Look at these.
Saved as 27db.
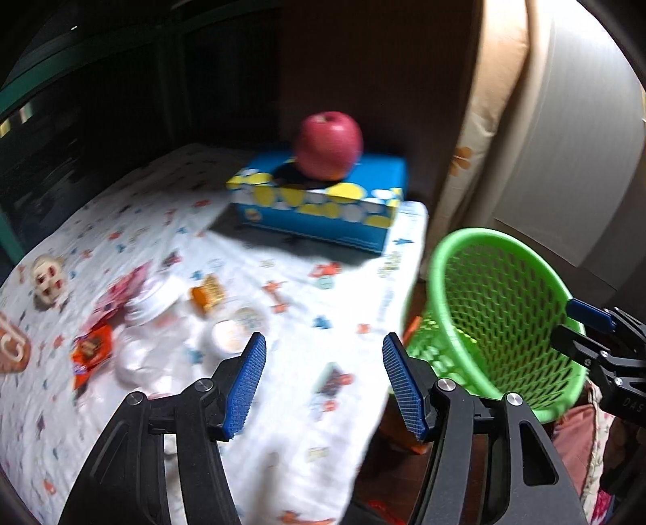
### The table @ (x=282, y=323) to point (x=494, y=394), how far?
22.3 centimetres

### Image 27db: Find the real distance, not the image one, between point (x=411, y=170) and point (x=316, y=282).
24.4 centimetres

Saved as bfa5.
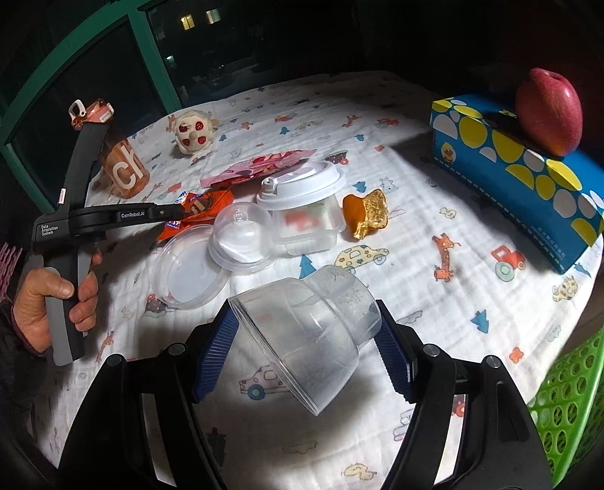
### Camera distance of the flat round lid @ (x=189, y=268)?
22.2 centimetres

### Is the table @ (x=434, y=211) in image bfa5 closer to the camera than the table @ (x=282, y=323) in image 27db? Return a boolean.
true

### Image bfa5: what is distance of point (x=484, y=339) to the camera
12.0 centimetres

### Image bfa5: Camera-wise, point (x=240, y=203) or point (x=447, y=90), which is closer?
point (x=240, y=203)

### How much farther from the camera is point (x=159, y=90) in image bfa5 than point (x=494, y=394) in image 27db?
25.1 centimetres

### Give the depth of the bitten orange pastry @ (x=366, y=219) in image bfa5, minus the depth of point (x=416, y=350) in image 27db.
-10.7 centimetres

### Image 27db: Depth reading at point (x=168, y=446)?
14.6 centimetres

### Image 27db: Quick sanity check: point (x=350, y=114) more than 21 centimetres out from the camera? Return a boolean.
true

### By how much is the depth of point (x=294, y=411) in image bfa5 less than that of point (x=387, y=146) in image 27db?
22.6 centimetres

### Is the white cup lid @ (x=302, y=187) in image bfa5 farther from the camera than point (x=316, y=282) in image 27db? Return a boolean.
false

